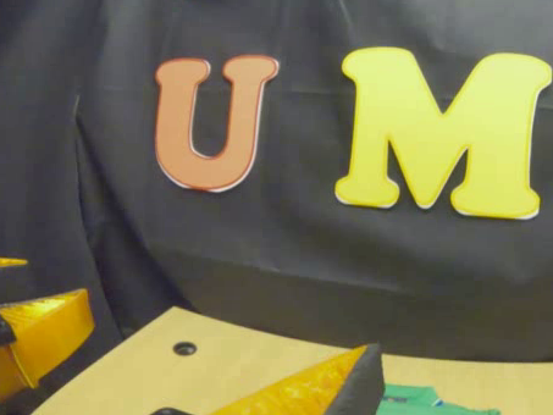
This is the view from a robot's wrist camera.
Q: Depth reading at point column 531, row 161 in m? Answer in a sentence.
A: The camera's distance to point column 531, row 161 comes out to 0.530m.
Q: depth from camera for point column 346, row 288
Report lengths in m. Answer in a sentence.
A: Looking through the camera, point column 346, row 288 is about 0.724m away.
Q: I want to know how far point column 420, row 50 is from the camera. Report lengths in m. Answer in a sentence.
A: The z-distance from the camera to point column 420, row 50 is 0.604m.
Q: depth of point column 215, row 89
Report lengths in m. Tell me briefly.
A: Point column 215, row 89 appears at a camera distance of 0.802m.
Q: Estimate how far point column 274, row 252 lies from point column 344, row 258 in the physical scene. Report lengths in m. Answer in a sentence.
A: Measured point to point, point column 344, row 258 and point column 274, row 252 are 0.146m apart.
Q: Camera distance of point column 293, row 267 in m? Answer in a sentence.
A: The image puts point column 293, row 267 at a depth of 0.762m.
